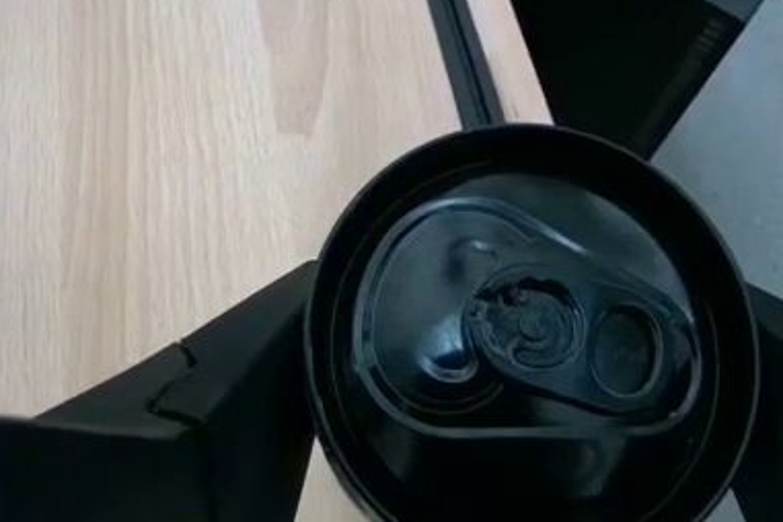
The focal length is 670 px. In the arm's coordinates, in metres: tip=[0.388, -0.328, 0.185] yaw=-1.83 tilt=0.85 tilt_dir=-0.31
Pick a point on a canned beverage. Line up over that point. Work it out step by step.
Canned beverage: at (523, 342)
Where the gripper would land: (509, 291)
Gap right in the image ~ -0.004 m
Gap up in the image ~ -0.017 m
Image right, in the arm's axes = (cos(yaw), sin(yaw)) = (cos(-1.83), sin(-1.83)) = (-0.256, -0.967)
Image up, in the arm's axes = (-sin(yaw), cos(yaw)) = (0.967, -0.256)
Move = gap right * image right + gap up * image up = -0.004 * (-0.256, -0.967) + (-0.017) * (0.967, -0.256) = (-0.015, 0.008) m
Goal = tip + move = (0.388, -0.328) + (-0.015, 0.008) = (0.373, -0.320) m
Distance to move = sqrt((-0.015)**2 + 0.008**2) = 0.017 m
Lined up to begin with (within 0.02 m)? 0.017 < 0.02, so yes
